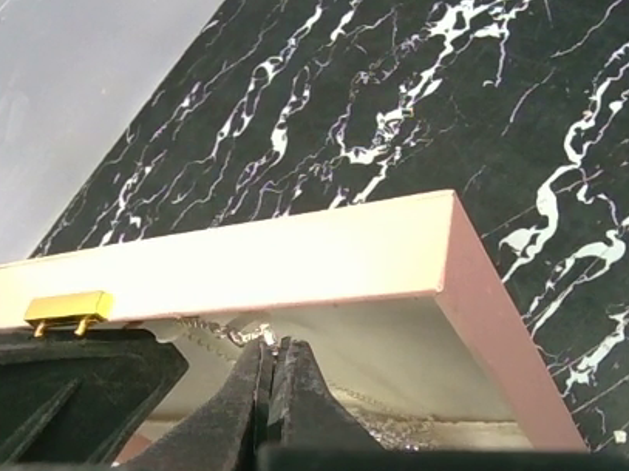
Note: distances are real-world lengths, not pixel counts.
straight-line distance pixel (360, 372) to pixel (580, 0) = 35.9 centimetres
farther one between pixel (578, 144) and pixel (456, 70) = Pixel (456, 70)
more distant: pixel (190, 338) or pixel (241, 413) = Pixel (190, 338)
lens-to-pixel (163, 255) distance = 19.5 centimetres
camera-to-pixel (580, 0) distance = 44.4 centimetres
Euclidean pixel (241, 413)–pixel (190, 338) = 10.3 centimetres
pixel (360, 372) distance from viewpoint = 18.6 centimetres
